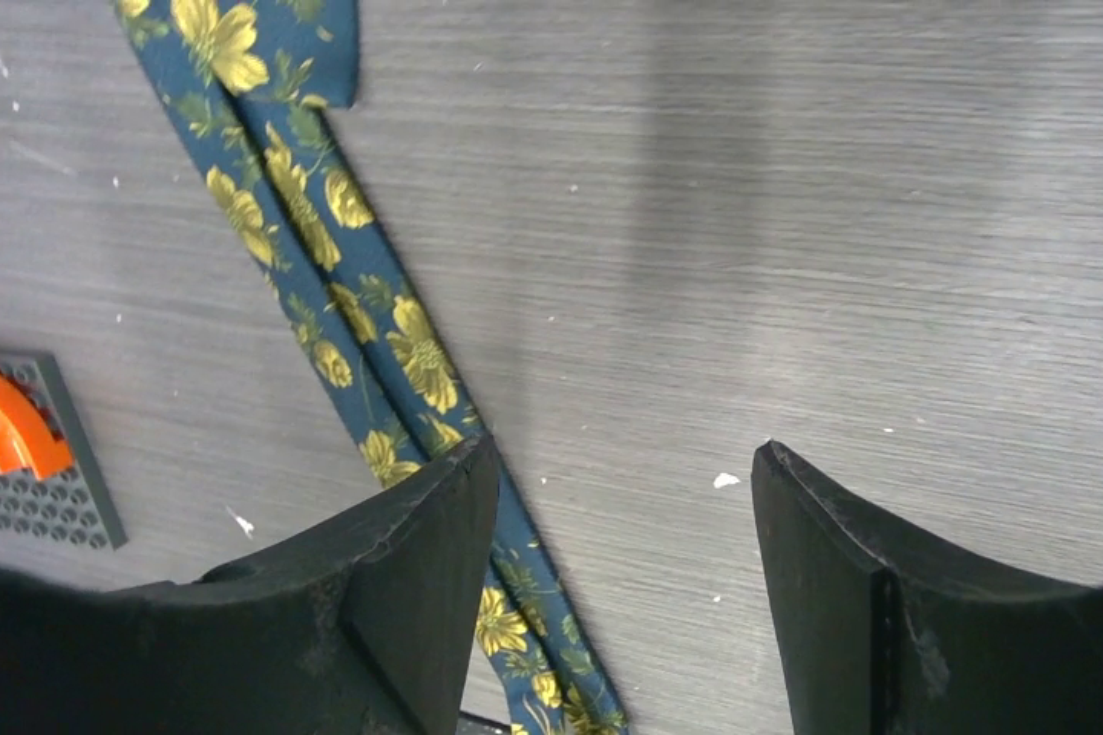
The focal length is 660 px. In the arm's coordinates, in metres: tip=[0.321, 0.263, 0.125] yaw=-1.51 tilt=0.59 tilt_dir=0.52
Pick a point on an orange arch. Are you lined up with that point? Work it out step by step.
Orange arch: at (29, 450)
Spot straight below the gripper: (712, 324)
Gap right in the picture ≈ -0.364 m
Gap up in the picture ≈ -0.092 m
Picture right, in the arm's axes = (cos(yaw), sin(yaw)) = (cos(-1.51), sin(-1.51)) = (0.061, -0.998)
Picture up, in the arm's axes = (-sin(yaw), cos(yaw)) = (0.998, 0.061)
Move = gap right × picture right + gap up × picture up = -0.364 × (0.061, -0.998) + (-0.092) × (0.998, 0.061) = (-0.114, 0.358) m
Target = tip + move = (0.321, 0.263) + (-0.114, 0.358) = (0.207, 0.621) m
Length of the move = √((-0.114)² + 0.358²) = 0.376 m
Lined up (within 0.02 m)? 0.376 ≥ 0.02, so no
